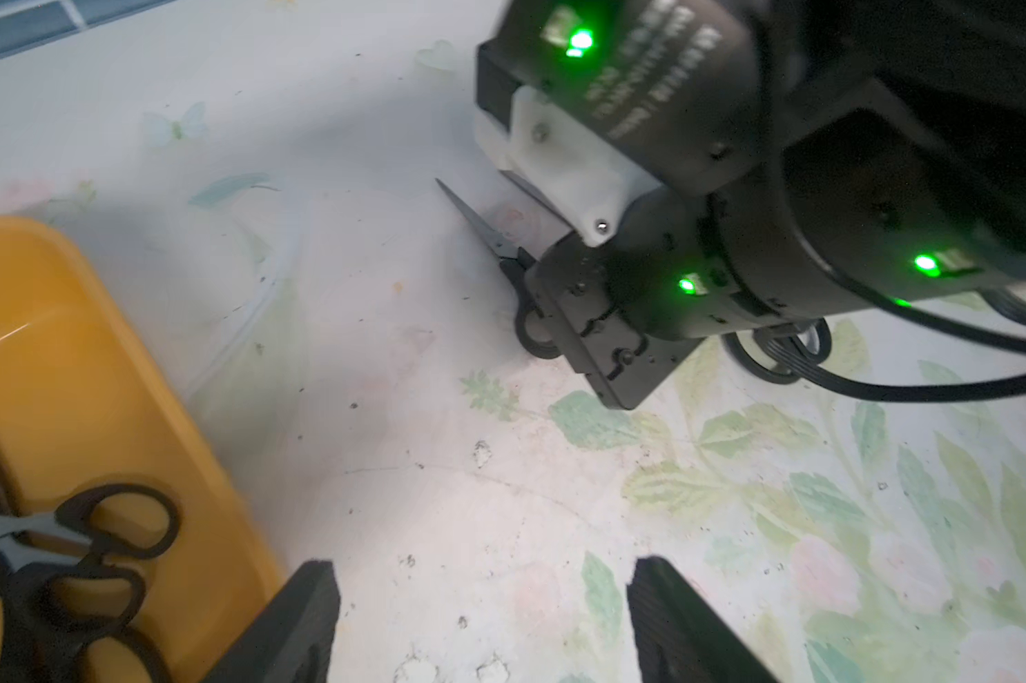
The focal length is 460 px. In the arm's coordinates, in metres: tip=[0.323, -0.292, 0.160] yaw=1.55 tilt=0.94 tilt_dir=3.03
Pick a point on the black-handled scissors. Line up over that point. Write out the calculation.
Black-handled scissors: pixel (513, 259)
Going straight down, the gripper lands at: (447, 552)
Error right in the picture ≈ 0.035 m
Error up in the picture ≈ 0.151 m
Picture right, in the arm's axes = (cos(yaw), sin(yaw)) = (cos(1.55), sin(1.55)) = (0.021, 1.000)
Picture up, in the arm's axes = (-sin(yaw), cos(yaw)) = (-1.000, 0.021)
Move = error right × picture right + error up × picture up = 0.035 × (0.021, 1.000) + 0.151 × (-1.000, 0.021) = (-0.150, 0.038) m
Goal = tip + move = (0.323, -0.292) + (-0.150, 0.038) = (0.173, -0.254) m
Length of the move = √((-0.150)² + 0.038²) = 0.155 m
Lined up already (within 0.02 m)? 0.155 ≥ 0.02, so no
